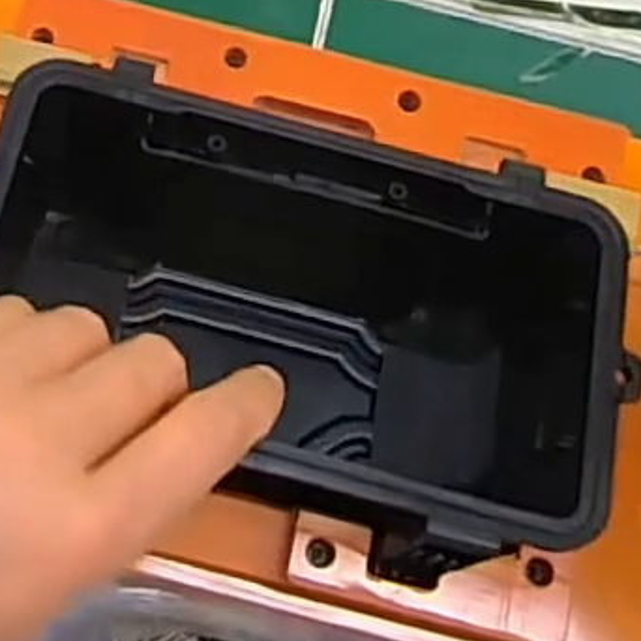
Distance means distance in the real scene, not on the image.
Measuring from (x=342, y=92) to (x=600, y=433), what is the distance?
0.422ft

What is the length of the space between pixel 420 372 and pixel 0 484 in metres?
0.18

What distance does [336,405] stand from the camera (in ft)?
1.20

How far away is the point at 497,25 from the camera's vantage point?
0.48 meters

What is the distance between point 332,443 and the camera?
0.36m

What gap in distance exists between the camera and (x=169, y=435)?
0.24 metres

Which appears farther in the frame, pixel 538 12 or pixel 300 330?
pixel 538 12

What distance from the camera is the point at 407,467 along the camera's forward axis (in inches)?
14.21

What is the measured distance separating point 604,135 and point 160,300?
150 mm

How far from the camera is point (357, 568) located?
31.2 centimetres

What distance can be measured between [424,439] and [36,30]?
7.03 inches

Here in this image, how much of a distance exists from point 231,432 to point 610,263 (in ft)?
0.40

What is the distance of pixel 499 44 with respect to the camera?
1.570ft

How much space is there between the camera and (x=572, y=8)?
1.608 feet

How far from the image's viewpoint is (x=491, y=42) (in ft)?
1.57

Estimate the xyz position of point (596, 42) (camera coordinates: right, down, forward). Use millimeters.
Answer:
(116, -119, 489)

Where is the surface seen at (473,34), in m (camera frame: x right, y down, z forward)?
(0.063, -0.121, 0.477)

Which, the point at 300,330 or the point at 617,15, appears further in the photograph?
the point at 617,15

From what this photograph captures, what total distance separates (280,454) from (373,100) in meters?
0.13

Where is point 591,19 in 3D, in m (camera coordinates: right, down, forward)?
(0.114, -0.129, 0.490)
